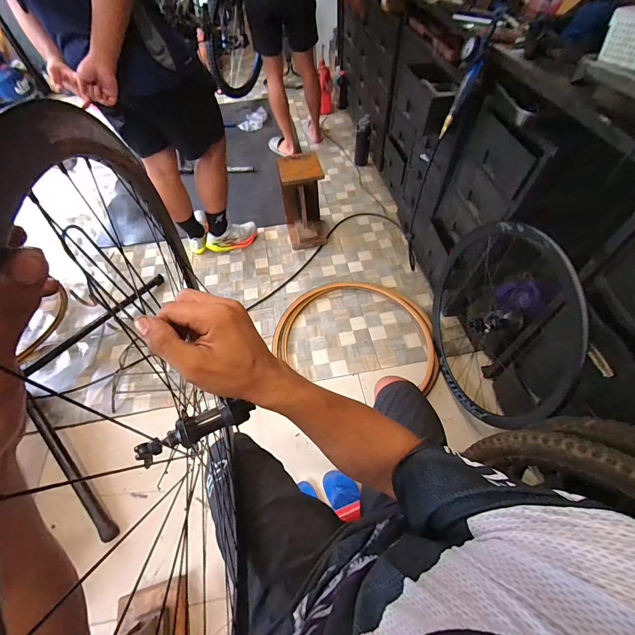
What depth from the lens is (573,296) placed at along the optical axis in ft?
2.430

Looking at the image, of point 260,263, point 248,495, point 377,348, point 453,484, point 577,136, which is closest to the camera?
point 453,484

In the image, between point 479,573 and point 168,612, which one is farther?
point 168,612

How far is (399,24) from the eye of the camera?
57.98 inches

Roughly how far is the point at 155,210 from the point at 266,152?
2.036 metres

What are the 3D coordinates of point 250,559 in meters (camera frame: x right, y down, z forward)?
(-0.109, 0.387, 0.526)

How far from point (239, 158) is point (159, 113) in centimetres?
113.4

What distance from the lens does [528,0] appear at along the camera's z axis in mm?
1137

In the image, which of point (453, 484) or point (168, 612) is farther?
point (168, 612)

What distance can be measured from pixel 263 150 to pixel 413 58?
3.750ft

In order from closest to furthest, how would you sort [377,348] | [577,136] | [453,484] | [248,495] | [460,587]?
[460,587] < [453,484] < [248,495] < [577,136] < [377,348]

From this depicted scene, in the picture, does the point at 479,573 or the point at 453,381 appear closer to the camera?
the point at 479,573

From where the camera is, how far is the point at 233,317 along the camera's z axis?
0.927ft

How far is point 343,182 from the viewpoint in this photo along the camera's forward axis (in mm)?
2066

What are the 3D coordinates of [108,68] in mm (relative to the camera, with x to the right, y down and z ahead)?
(-604, -720, 891)

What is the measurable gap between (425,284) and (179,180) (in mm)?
1205

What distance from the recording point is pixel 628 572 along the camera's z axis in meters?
0.194

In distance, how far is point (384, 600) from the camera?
24.8 centimetres

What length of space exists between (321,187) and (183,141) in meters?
0.966

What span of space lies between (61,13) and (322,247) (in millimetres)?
1227

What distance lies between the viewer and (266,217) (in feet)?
6.475

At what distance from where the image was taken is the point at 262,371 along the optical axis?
11.67 inches

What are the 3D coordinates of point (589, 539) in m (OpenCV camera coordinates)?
(0.175, 0.143, 0.216)
